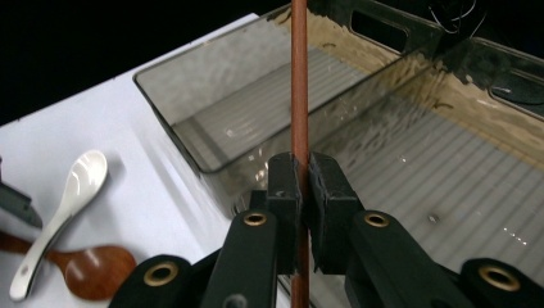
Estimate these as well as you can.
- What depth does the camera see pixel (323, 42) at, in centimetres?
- 39.0 cm
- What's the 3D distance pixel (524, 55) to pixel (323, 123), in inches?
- 6.8 in
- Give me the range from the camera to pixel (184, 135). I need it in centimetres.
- 31.5 cm
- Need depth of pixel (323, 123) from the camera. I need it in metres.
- 0.225 m
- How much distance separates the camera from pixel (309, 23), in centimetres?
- 36.0 cm
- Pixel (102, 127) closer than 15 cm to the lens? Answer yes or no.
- no
